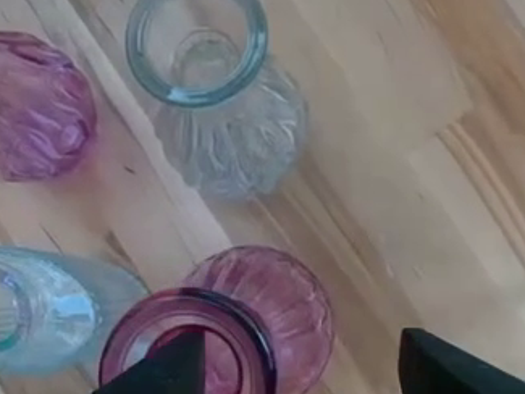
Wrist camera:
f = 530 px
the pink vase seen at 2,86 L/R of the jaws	left
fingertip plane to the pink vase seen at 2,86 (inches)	4
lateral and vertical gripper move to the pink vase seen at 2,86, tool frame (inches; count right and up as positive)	[-4, 2]
